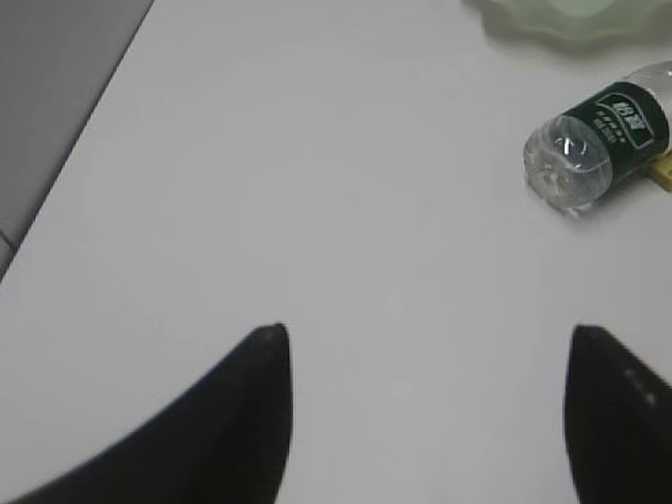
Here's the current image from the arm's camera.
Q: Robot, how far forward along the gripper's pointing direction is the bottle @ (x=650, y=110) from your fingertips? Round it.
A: Around 32 centimetres.
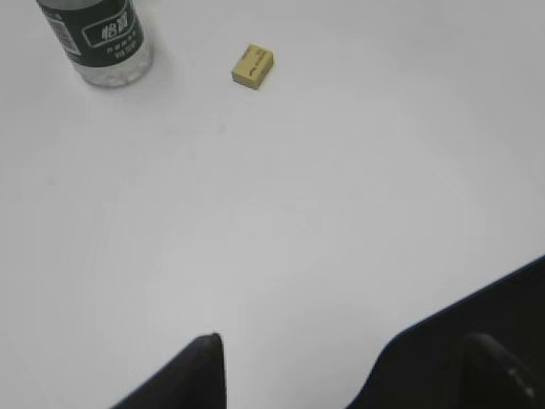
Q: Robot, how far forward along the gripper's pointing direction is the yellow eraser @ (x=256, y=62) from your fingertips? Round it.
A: Around 33 centimetres.
